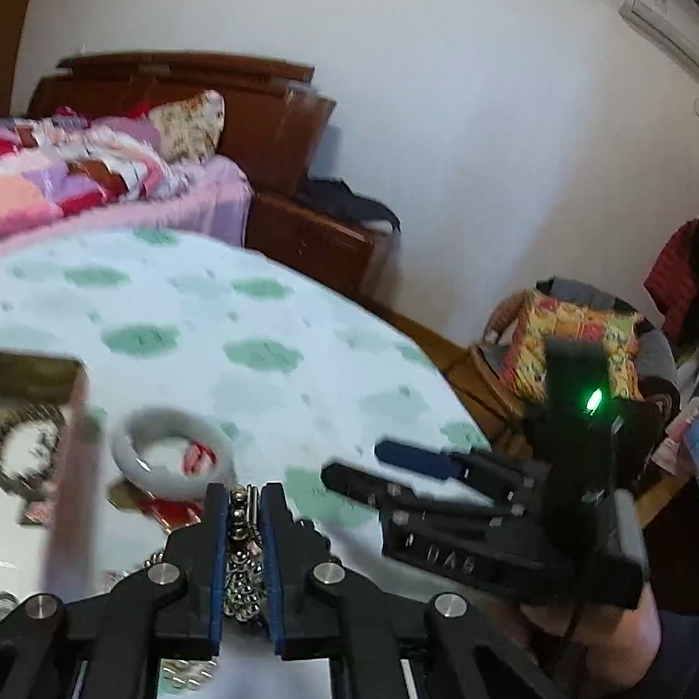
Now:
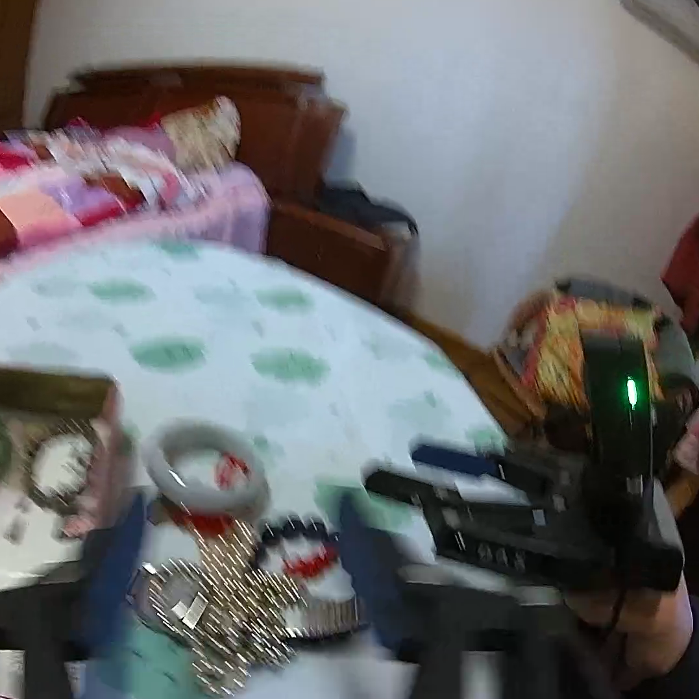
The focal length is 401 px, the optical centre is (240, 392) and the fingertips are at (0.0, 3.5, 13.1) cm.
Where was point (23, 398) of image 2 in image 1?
out of view
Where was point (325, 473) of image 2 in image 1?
[294, 463]
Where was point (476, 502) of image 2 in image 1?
[438, 502]
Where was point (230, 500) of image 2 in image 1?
[195, 487]
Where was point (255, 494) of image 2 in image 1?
[221, 482]
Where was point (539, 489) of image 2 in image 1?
[500, 493]
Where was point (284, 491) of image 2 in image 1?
[251, 480]
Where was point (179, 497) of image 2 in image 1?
[144, 483]
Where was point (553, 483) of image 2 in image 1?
[515, 488]
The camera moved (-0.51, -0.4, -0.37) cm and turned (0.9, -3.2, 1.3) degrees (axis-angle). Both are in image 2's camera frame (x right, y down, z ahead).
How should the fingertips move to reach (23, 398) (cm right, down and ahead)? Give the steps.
In image 1: out of view, so can't triangulate
Depth ≈ 25.0 cm
Right of the camera ≈ -15.1 cm
Down from the camera ≈ 0.4 cm
Offset = (right, down, depth) - fingertips = (-15.1, 0.4, 25.0) - (0.0, 3.5, 13.1) = (-15.1, -3.1, 11.9) cm
Is that point where the fingertips would close? no
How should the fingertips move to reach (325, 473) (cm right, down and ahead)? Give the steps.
In image 1: (294, 463)
Lens distortion: small
Corrected for the turn = (294, 463) rotated by (-0.9, 3.2, -1.3) degrees = (319, 469)
Disparity in x = 319 - 325 = -6 px, too small to triangulate
Depth ≈ 26.8 cm
Right of the camera ≈ 5.9 cm
Down from the camera ≈ 5.6 cm
Offset = (right, down, depth) - fingertips = (5.9, 5.6, 26.8) - (0.0, 3.5, 13.1) = (5.9, 2.1, 13.7) cm
Is that point where the fingertips would close? no
